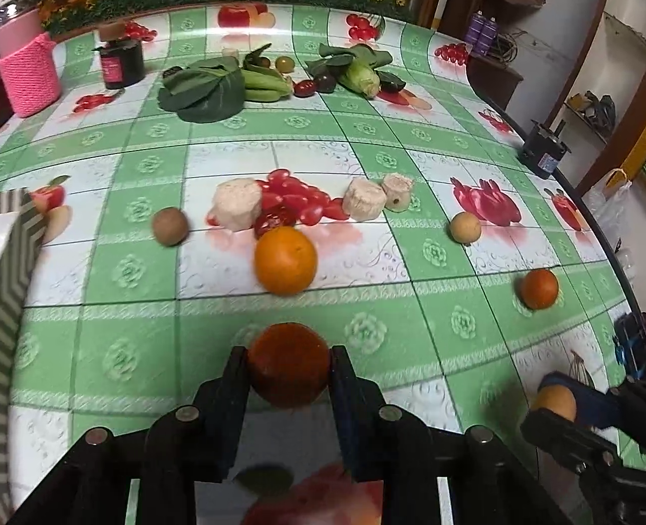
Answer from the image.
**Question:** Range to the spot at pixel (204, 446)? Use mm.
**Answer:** about 65 mm

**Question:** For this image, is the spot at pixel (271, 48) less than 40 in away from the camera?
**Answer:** yes

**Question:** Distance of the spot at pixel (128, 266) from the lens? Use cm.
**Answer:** about 15.1 cm

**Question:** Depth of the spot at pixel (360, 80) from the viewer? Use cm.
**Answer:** about 31.4 cm

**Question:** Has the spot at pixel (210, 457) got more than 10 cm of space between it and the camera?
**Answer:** no

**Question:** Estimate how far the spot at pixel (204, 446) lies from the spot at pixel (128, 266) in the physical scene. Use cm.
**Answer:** about 12.7 cm

